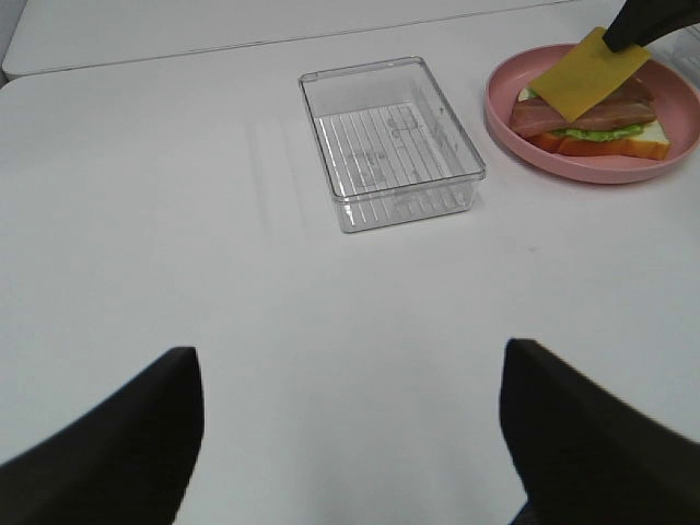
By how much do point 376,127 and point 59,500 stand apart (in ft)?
1.762

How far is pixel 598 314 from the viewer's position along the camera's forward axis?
0.417m

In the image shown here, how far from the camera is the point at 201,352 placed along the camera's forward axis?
40.4 centimetres

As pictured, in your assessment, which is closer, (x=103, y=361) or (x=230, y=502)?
(x=230, y=502)

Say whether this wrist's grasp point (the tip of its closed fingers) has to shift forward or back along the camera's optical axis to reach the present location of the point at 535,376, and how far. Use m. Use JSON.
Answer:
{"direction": "back", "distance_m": 0.019}

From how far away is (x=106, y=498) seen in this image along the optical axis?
0.076 metres

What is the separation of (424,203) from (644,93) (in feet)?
0.858

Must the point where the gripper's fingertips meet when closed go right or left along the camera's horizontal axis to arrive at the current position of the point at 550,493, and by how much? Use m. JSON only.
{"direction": "right", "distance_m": 0.036}

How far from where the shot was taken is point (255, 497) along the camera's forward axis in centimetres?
33.7

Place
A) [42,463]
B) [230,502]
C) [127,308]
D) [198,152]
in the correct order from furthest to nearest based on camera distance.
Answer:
1. [198,152]
2. [127,308]
3. [230,502]
4. [42,463]

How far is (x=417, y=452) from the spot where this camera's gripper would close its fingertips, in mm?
258

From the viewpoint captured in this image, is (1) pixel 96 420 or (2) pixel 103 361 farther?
(2) pixel 103 361

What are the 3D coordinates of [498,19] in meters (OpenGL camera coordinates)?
(0.198, 0.289, -0.717)

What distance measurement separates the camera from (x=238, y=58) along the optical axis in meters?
0.673

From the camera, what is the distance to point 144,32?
2.357 feet

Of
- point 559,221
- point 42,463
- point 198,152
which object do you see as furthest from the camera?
point 198,152

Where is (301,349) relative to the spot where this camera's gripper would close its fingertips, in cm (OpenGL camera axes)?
(-3.5, -5.1, -28.3)

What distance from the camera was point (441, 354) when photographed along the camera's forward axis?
397 mm

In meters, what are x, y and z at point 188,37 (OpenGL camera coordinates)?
(-0.207, 0.261, -0.707)

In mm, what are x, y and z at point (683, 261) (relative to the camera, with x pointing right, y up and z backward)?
(275, -19, -448)

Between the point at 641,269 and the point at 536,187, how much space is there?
11.6 cm

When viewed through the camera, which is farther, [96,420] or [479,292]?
[479,292]

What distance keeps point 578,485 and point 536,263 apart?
0.384 meters

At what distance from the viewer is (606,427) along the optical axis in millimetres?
82

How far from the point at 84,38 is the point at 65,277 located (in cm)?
40.4

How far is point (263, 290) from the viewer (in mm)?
441

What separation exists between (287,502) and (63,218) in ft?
1.087
